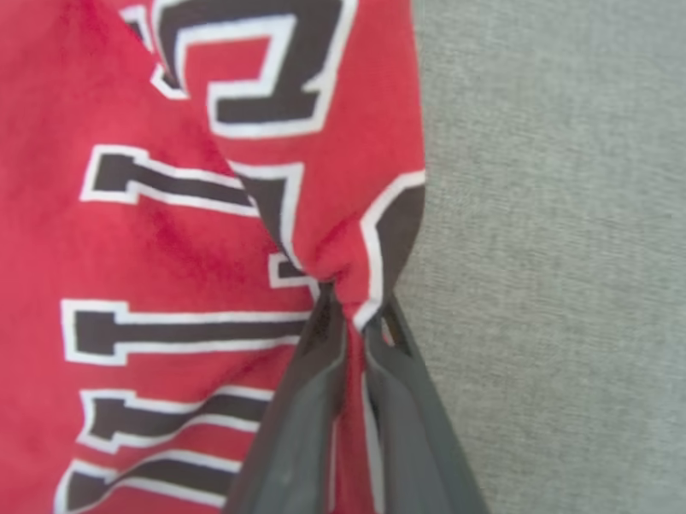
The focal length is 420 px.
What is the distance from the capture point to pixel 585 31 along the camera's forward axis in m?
0.140

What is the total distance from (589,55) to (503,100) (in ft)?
0.123

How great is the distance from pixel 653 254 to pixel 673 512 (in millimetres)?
83

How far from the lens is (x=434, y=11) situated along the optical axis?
13.8 centimetres

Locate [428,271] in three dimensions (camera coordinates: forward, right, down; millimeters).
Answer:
(124, 26, 4)

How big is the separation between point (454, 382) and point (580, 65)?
0.373 ft

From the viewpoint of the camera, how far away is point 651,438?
0.120 metres

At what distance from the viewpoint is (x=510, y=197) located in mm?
128

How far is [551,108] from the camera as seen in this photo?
0.134m

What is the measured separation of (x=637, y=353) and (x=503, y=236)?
5.7 centimetres

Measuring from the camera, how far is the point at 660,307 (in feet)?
0.412

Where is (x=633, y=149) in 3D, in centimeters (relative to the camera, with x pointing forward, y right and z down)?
(13.3, 9.7, -3.6)

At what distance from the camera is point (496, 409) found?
120 mm

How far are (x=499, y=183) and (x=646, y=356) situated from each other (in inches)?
2.85

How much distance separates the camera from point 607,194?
0.130m

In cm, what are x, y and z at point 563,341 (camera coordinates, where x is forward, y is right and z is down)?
(12.3, 6.8, 2.6)

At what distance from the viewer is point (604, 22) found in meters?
0.142

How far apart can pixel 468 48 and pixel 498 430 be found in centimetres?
12.2
